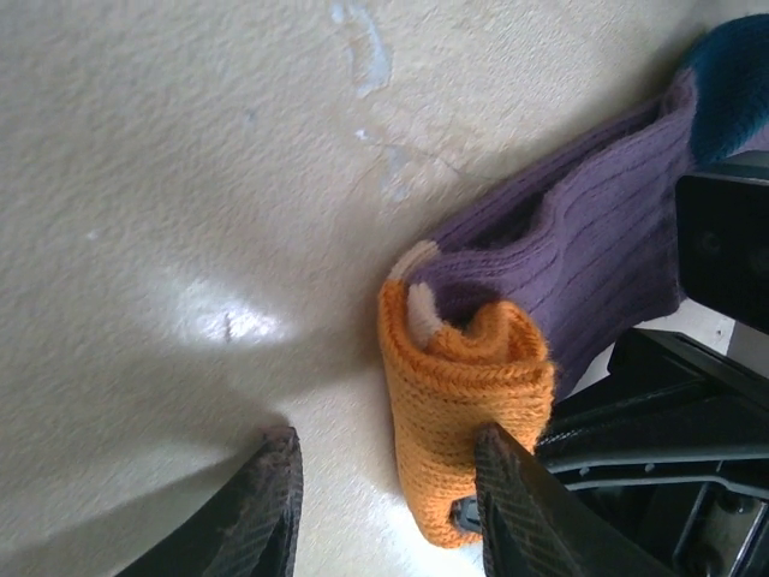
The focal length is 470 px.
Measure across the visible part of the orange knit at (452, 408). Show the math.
Physical span ≈ 3.2 cm
Edge pixels: (394, 417), (552, 394)
Span in pixels = √((552 − 394)² + (417 − 394)²) = 160 px
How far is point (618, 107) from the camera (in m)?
0.13
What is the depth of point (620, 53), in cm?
12.4
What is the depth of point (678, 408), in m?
0.12
